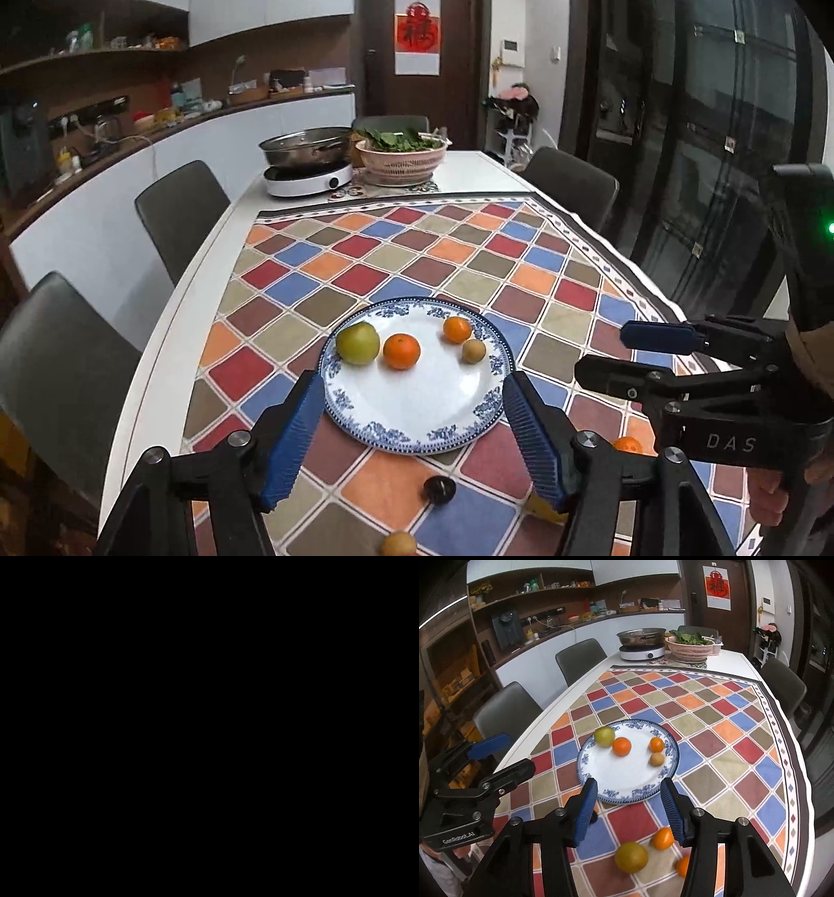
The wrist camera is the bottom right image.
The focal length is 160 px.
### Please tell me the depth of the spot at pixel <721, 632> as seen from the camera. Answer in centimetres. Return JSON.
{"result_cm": 155.3}

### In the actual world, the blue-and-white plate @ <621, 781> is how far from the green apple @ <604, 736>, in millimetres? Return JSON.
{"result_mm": 102}

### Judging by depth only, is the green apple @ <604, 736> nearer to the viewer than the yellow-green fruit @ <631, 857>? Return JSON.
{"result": false}

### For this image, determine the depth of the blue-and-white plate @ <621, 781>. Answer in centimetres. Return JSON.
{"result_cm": 30.0}

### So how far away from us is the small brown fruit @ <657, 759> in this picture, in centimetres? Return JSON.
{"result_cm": 30.0}

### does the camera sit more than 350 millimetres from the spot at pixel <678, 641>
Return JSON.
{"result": true}

